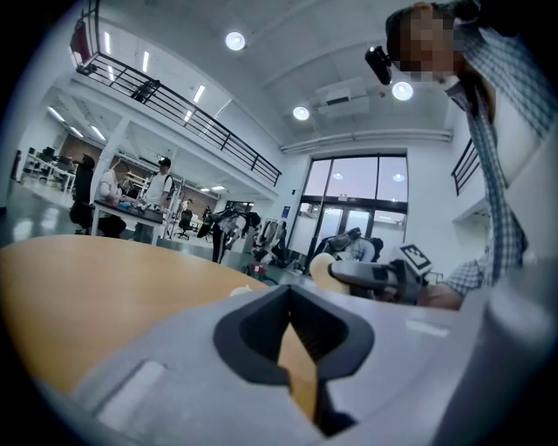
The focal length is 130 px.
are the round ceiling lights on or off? the round ceiling lights are on.
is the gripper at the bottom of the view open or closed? the gripper looks mostly closed, with its black jaws meeting at the tips.
Which sits in front relative to the camera, the point at 356,186 or the spot near 324,266? the spot near 324,266
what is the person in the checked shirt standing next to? they're standing next to the round wooden-looking table.
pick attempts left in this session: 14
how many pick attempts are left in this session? there are 14 pick attempts left.
Depth of the point at 238,256 from the viewer? approximately 3.95 meters
